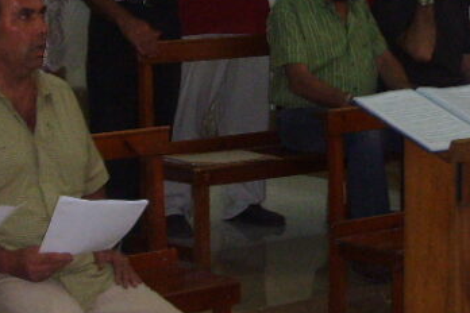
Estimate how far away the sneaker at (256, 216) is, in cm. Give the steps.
Opposite edges: (228, 218), (285, 226)
Real size across the line of sight ≈ 23.7 cm
Apparent size = √((285 - 228)² + (226 - 218)²) = 58 px
Focal length ≈ 1680 px
Distance from the camera = focal length · real size / apparent size = 1680 · 23.7 / 58 = 686.5 cm
